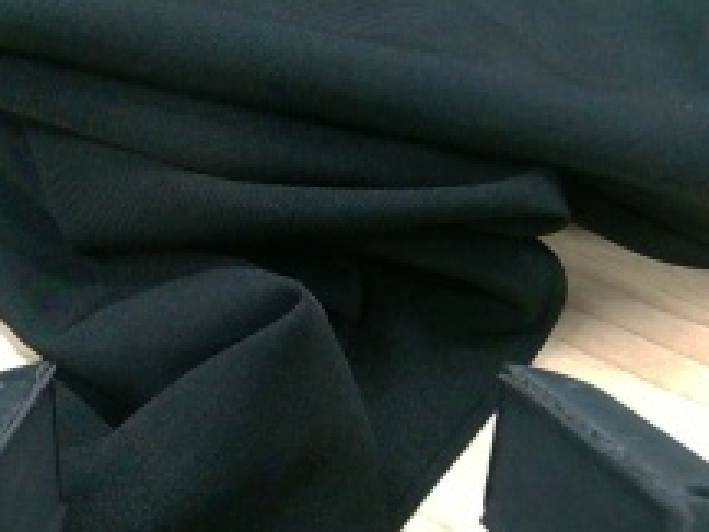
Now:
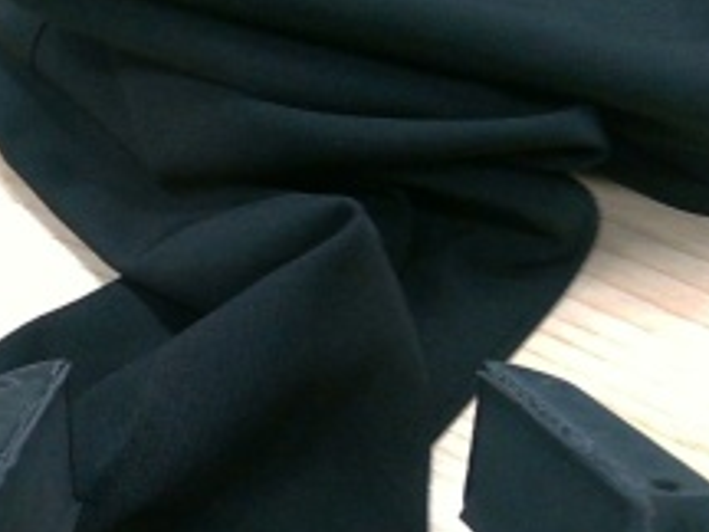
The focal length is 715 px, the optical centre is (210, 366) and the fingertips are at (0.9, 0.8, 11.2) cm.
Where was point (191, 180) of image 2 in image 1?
[117, 248]
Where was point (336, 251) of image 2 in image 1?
[280, 334]
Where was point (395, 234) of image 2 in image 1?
[343, 305]
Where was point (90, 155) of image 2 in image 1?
[6, 220]
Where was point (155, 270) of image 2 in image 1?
[82, 351]
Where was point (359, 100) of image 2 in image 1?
[295, 164]
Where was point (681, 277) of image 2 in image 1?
[656, 338]
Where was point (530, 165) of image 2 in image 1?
[487, 231]
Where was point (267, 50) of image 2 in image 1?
[188, 113]
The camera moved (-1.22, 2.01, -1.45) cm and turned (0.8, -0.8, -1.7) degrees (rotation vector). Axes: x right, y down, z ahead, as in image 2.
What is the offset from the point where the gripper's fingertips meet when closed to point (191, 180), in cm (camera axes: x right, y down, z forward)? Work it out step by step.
Same point in image 1: (117, 248)
Lens distortion: small
With the camera's turn undone = (117, 248) rotated by (-0.8, 0.8, 1.7) degrees = (131, 256)
Disparity in y = 256 - 180 = 76 px
Pixels from centre = 256 - 366 = -110 px
Depth = (focal length · move down - pixels from centre · move ahead) / disparity = (715 · 2.01 - (-110) · (-1.45)) / 76 = (1437.15 - 159.5) / 76 = 1277.65 / 76 = 16.8 cm
Right of the camera = (x - centre x) · depth / focal length = (191 - 210) · 16.8 / 715 = -0.4 cm
Down from the camera = (y - centre y) · depth / focal length = (180 - 366) · 16.8 / 715 = -4.4 cm
From the fingertips = (right, down, depth) - fingertips = (-0.4, -4.4, 16.8) - (0.9, 0.8, 11.2) = (-1.3, -5.2, 5.6) cm
Would closing now pinch that exact spot? no
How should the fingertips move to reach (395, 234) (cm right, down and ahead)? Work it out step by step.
Same point in image 1: (343, 305)
Lens distortion: small
With the camera's turn undone = (343, 305) rotated by (-0.8, 0.8, 1.7) degrees = (355, 319)
Disparity in y = 319 - 234 = 85 px
Pixels from centre = 319 - 366 = -47 px
Depth = (focal length · move down - pixels from centre · move ahead) / disparity = (715 · 2.01 - (-47) · (-1.45)) / 85 = (1437.15 - 68.15) / 85 = 1369 / 85 = 16.1 cm
Right of the camera = (x - centre x) · depth / focal length = (395 - 210) · 16.1 / 715 = 4.2 cm
Down from the camera = (y - centre y) · depth / focal length = (234 - 366) · 16.1 / 715 = -3.0 cm
From the fingertips = (right, down, depth) - fingertips = (4.2, -3.0, 16.1) - (0.9, 0.8, 11.2) = (3.3, -3.8, 4.9) cm
Would closing now pinch that exact spot? no
